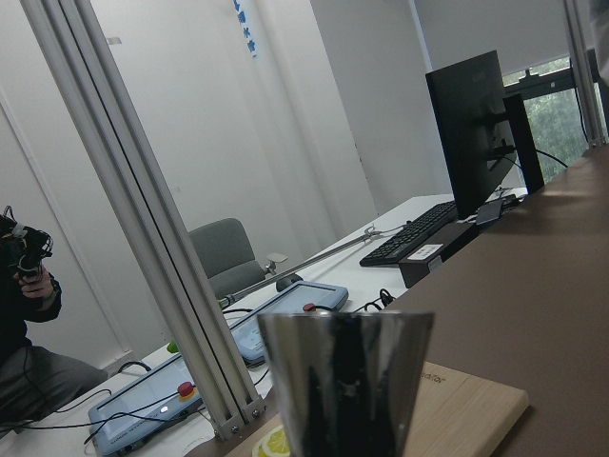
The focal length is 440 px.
1. Is it the case that pixel (67, 206) lies farther from the camera than pixel (9, 371)?
Yep
2. Depth of the person at (25, 287) from the viewer? I need it in meters.
Approximately 1.14 m
3. how far apart pixel (450, 305) and the person at (25, 287)
I need it in meters.
Approximately 1.06 m
